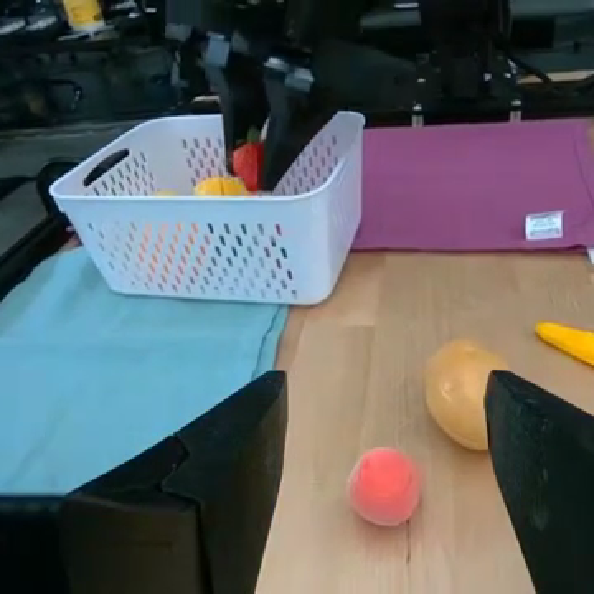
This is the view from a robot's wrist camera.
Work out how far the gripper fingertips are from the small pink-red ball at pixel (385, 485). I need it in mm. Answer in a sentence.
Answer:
The gap between the jaw tips and the small pink-red ball at pixel (385, 485) is about 121 millimetres.
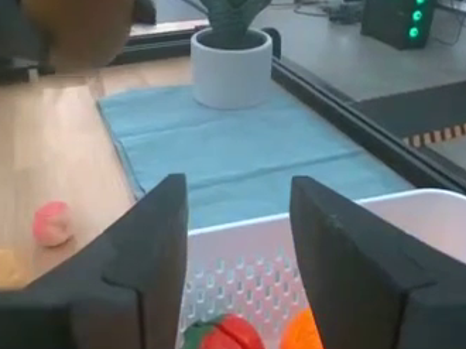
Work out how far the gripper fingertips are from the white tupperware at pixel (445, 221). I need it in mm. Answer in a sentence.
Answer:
The gap between the jaw tips and the white tupperware at pixel (445, 221) is about 201 millimetres.
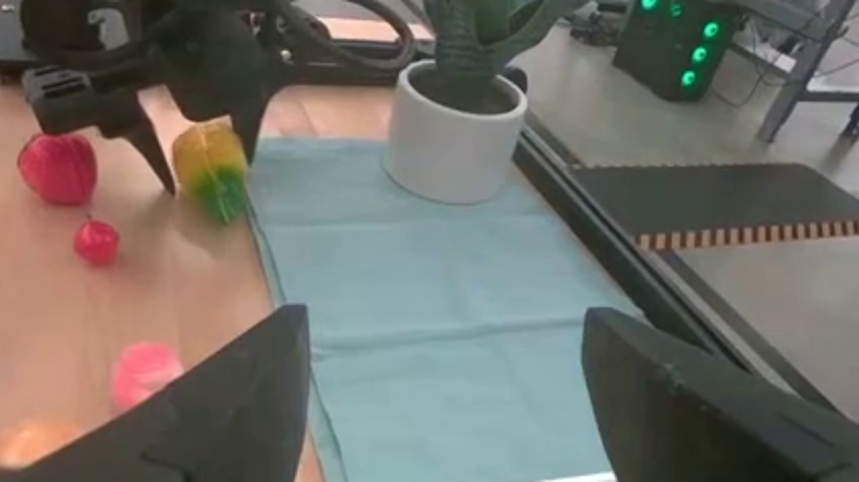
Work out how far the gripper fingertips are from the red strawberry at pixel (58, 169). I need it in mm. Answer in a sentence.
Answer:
The gap between the jaw tips and the red strawberry at pixel (58, 169) is about 365 millimetres.
